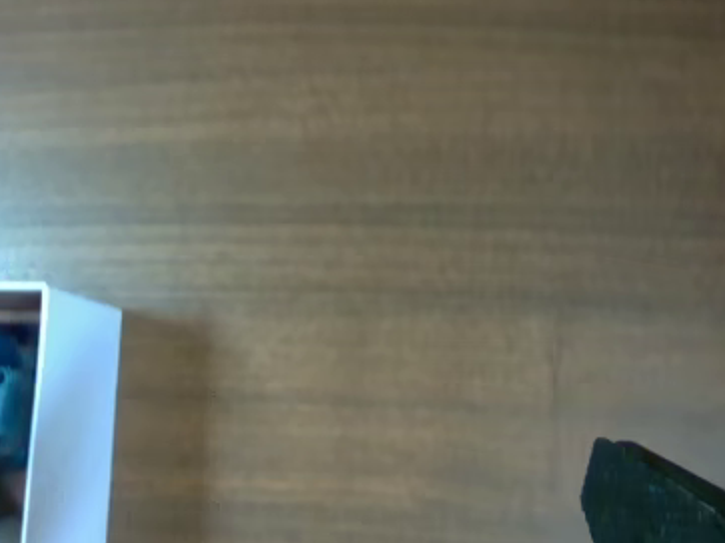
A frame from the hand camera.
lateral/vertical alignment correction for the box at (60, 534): left 10.6 cm, down 17.8 cm
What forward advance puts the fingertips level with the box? ~13.8 cm
